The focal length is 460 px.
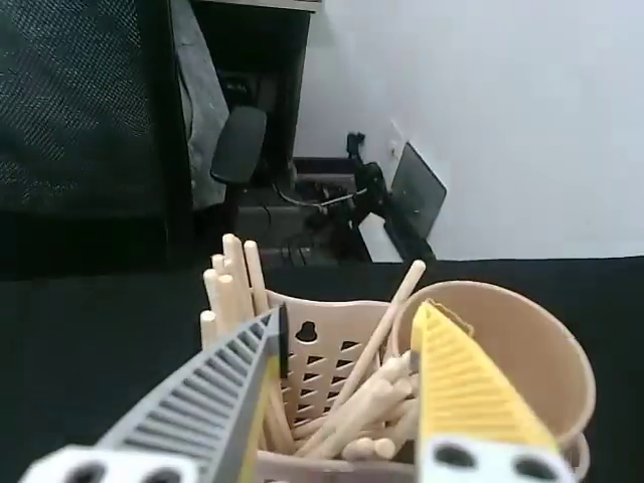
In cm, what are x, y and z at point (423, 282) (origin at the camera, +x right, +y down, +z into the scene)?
(11.0, 4.5, 44.9)

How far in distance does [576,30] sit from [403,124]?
0.583m

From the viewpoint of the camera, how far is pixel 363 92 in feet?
4.620

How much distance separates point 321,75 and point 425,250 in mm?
619

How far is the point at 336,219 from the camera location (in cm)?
138.7

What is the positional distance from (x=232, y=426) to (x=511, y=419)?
0.171ft

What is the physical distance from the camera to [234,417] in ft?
0.283

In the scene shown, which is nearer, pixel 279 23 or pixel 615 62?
pixel 615 62

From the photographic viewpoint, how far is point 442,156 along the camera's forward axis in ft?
3.616

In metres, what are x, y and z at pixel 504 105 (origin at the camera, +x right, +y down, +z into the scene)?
(0.370, -0.251, 0.877)

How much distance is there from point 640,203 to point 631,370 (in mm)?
336

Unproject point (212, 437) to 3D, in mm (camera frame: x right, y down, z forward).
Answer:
(-17, 36, 82)

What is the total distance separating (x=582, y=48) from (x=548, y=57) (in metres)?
0.066

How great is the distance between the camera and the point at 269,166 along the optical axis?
1.592 m

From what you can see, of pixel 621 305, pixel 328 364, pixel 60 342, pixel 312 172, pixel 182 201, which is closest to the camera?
pixel 328 364

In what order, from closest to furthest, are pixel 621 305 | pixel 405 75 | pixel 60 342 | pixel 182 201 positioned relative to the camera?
1. pixel 60 342
2. pixel 621 305
3. pixel 182 201
4. pixel 405 75

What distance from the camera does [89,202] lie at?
0.560 metres

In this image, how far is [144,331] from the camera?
0.367 meters

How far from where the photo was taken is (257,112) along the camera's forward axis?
0.784 meters

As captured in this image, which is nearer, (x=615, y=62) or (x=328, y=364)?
(x=328, y=364)

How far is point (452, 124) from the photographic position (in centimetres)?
104.7

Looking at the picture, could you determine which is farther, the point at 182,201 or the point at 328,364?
the point at 182,201

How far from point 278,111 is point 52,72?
41.26 inches
